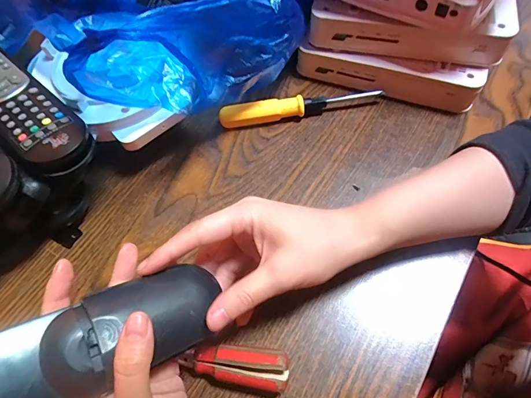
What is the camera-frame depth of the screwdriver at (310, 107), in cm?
34.8
